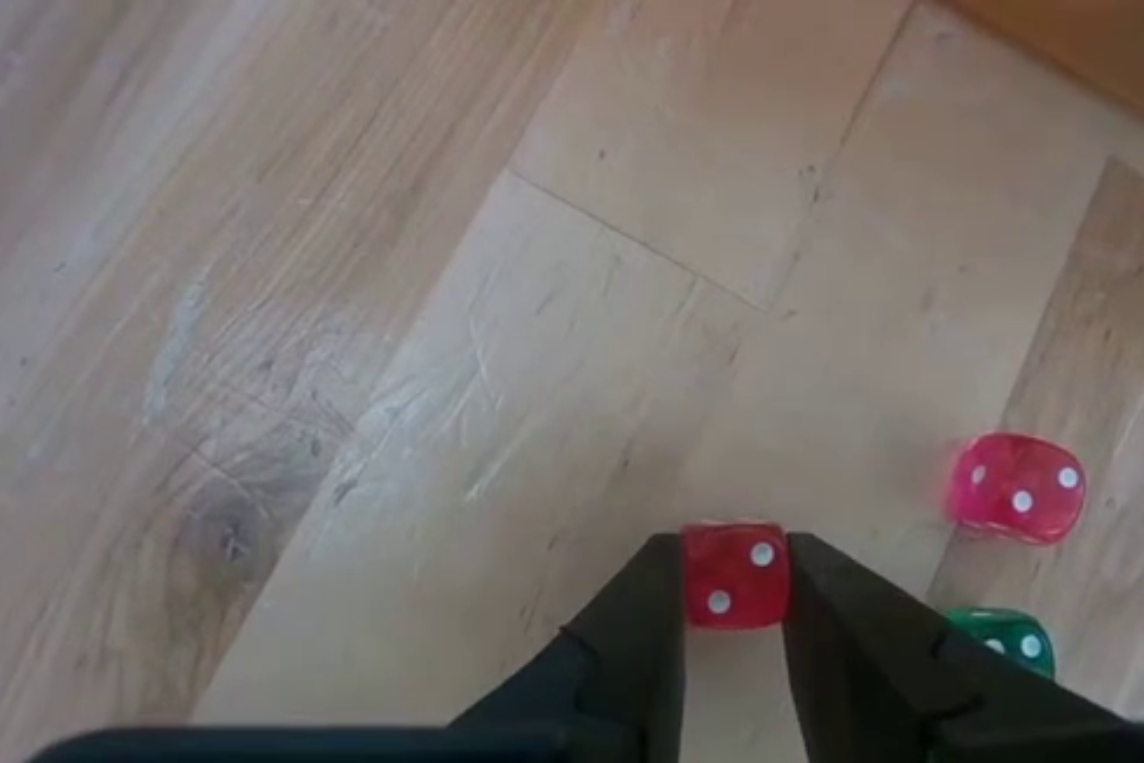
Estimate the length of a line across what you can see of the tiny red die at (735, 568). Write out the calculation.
True span: about 1.4 cm
Endpoints: (735, 525), (735, 628)
Apparent span = 628 - 525 = 103 px
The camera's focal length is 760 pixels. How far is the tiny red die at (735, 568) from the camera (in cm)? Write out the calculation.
Depth = focal length * true span / apparent span = 760 * 1.4 / 103 = 10.3 cm
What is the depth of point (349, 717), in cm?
10.2
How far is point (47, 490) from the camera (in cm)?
9.7
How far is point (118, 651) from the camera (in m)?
0.10
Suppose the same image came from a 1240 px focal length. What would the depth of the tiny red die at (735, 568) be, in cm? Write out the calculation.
Depth = focal length * true span / apparent span = 1240 * 1.4 / 103 = 16.9 cm
